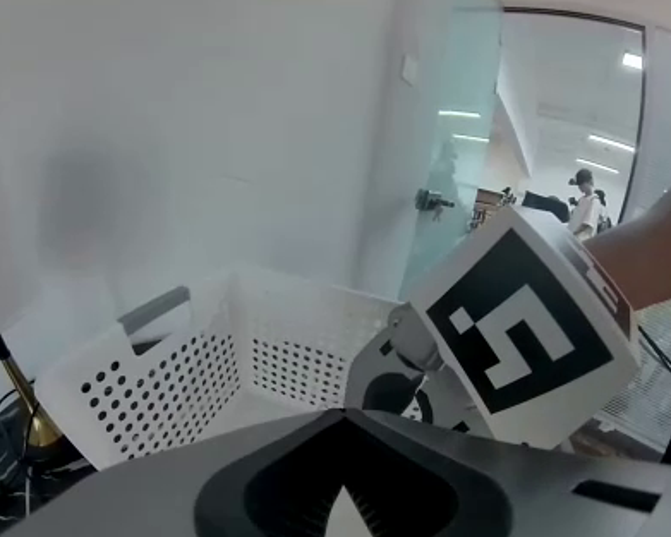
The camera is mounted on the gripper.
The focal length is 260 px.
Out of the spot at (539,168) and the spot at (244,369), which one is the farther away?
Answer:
The spot at (539,168)
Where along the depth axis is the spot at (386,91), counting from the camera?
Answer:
77.0 centimeters
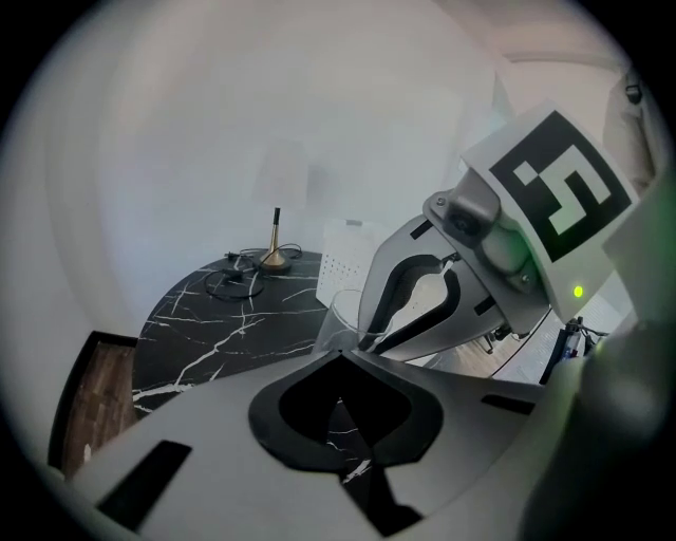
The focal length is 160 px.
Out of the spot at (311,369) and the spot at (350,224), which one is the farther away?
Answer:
The spot at (350,224)
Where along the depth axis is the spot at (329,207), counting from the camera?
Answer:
67.7 centimeters
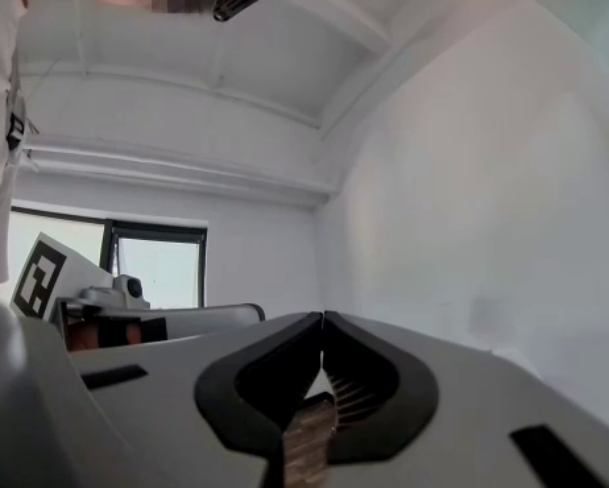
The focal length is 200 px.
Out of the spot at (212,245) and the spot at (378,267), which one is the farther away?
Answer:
The spot at (212,245)
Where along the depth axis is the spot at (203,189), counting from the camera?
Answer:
161.6 centimeters
